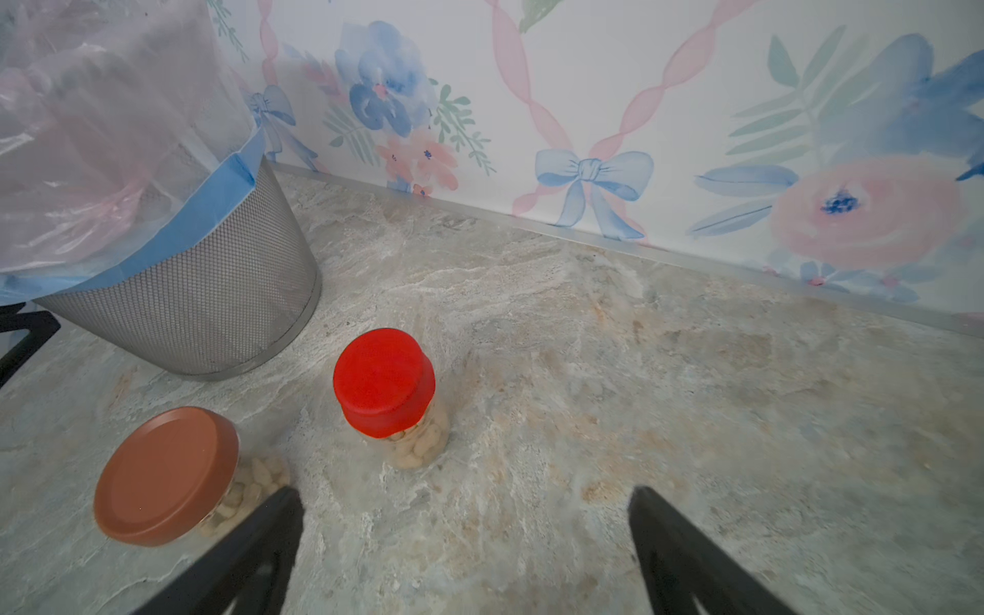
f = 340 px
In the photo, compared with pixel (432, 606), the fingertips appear higher.
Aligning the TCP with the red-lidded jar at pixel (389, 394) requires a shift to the left.
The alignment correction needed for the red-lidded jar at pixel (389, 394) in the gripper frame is 0.056 meters left and 0.064 meters down.
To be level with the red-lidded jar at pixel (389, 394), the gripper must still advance 0.120 meters.
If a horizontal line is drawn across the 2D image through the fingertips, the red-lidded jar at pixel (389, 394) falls above it.
